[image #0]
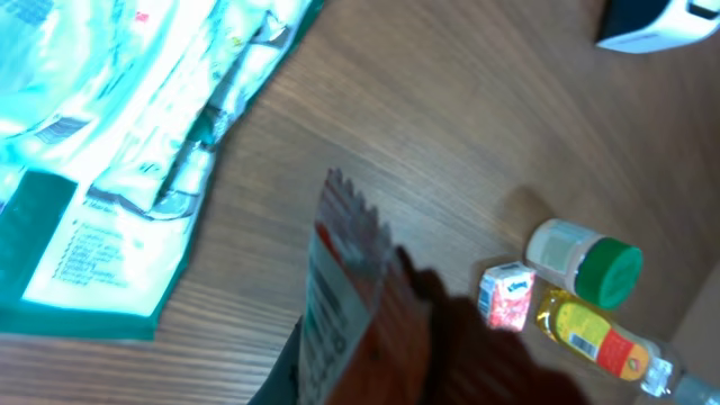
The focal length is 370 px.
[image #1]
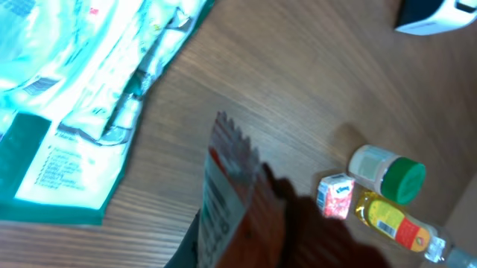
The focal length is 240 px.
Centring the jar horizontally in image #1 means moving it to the left.
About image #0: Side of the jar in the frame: right.
